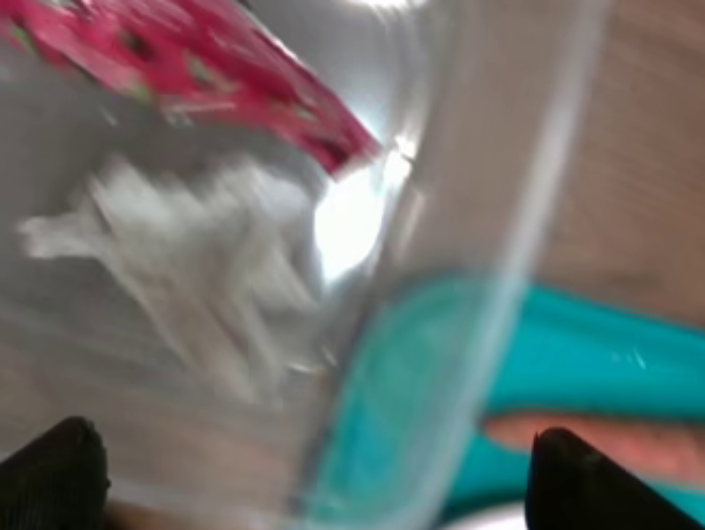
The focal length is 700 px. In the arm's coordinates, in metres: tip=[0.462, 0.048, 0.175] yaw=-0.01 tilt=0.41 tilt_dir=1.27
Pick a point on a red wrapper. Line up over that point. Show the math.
Red wrapper: at (176, 46)
Where the gripper would land: (263, 280)
Gap right in the picture ~ -0.029 m
Gap up in the picture ~ 0.078 m
Picture right, in the arm's axes = (cos(yaw), sin(yaw)) = (cos(-0.01), sin(-0.01)) = (1.000, -0.010)
Picture up, in the arm's axes = (-sin(yaw), cos(yaw)) = (0.010, 1.000)
Move = gap right * picture right + gap up * picture up = -0.029 * (1.000, -0.010) + 0.078 * (0.010, 1.000) = (-0.028, 0.078) m
Target = tip + move = (0.462, 0.048) + (-0.028, 0.078) = (0.434, 0.126) m
Length of the move = sqrt((-0.028)**2 + 0.078**2) = 0.083 m
Lined up already (within 0.02 m)? 0.083 >= 0.02, so no
